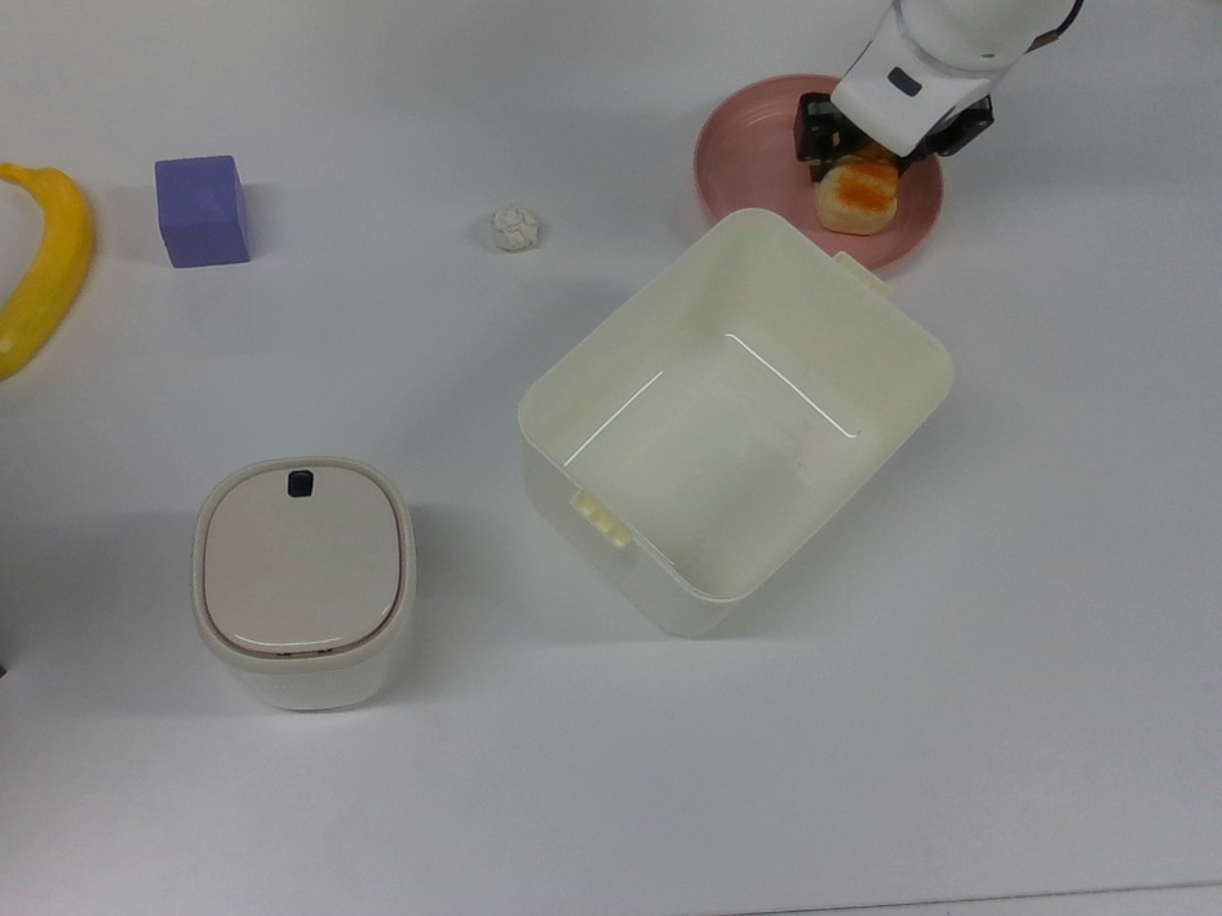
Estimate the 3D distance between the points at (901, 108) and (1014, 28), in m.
0.08
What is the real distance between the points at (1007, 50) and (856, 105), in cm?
9.3
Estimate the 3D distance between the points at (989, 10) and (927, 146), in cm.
22.3
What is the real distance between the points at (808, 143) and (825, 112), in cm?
3.5
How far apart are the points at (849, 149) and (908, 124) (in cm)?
14.8
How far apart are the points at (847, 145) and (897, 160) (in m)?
0.09
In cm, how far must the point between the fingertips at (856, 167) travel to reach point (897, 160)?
3.2
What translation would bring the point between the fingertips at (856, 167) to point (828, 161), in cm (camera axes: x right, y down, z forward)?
-3.2, 0.3, -3.6
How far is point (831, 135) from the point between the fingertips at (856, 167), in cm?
5.8
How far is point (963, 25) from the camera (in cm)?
73.5
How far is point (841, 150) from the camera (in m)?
0.93
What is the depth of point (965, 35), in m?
0.74
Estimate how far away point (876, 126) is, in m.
0.79
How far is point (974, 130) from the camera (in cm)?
91.3
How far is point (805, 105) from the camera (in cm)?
90.3
